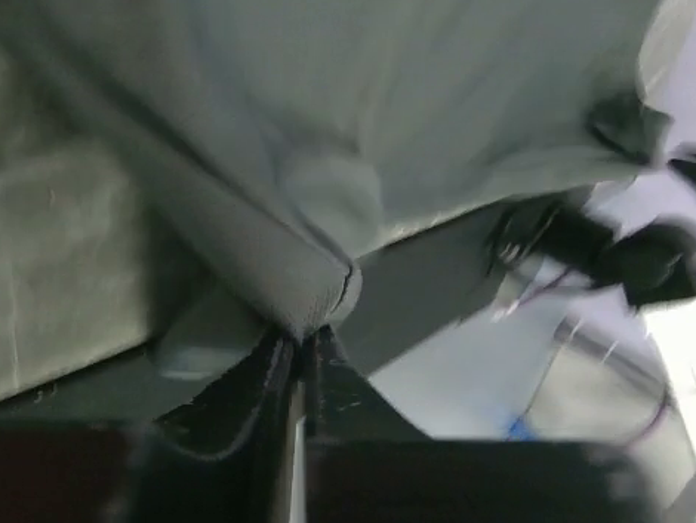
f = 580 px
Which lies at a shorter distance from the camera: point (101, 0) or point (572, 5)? Point (101, 0)
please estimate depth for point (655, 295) About 0.490 m
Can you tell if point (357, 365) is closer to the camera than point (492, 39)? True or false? False
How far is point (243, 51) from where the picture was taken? About 0.225 m
